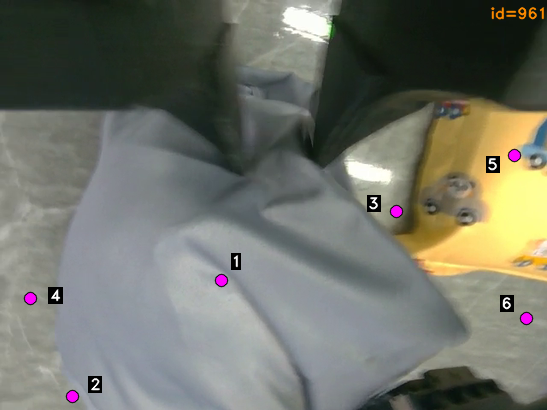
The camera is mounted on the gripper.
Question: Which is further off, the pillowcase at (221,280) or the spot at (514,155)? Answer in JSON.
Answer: {"answer": "spot at (514,155)"}

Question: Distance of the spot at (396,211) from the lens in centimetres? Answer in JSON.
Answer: {"answer_cm": 46.4}

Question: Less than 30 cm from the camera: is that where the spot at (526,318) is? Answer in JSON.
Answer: {"answer": false}

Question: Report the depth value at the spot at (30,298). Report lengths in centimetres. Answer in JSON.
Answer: {"answer_cm": 42.2}

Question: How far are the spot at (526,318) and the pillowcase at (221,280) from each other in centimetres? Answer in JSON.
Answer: {"answer_cm": 68.6}

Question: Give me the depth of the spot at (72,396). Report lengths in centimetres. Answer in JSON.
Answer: {"answer_cm": 48.4}

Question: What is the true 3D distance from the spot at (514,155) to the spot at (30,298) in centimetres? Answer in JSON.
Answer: {"answer_cm": 59.9}

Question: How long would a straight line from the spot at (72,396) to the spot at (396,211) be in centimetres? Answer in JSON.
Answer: {"answer_cm": 53.6}

